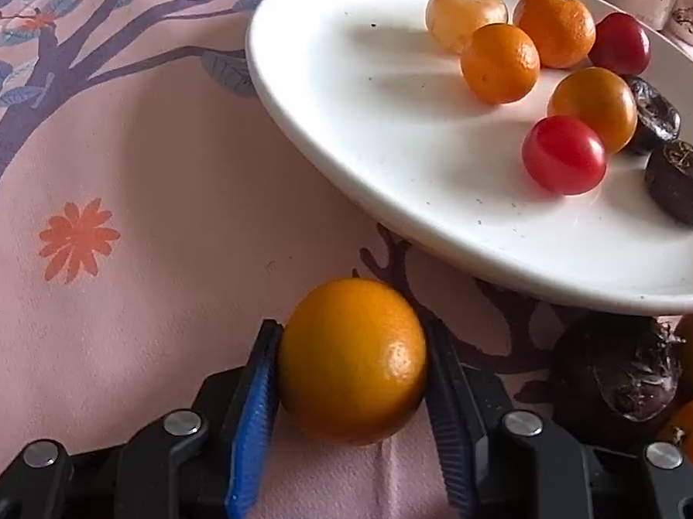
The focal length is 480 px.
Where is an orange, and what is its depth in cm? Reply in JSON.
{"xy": [351, 360], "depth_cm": 9.7}
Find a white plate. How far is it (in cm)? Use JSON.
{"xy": [358, 111], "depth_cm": 18.9}
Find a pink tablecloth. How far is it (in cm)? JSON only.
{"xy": [48, 173], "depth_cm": 16.2}
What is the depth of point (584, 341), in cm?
11.7
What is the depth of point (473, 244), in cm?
11.0
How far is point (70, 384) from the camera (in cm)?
11.4
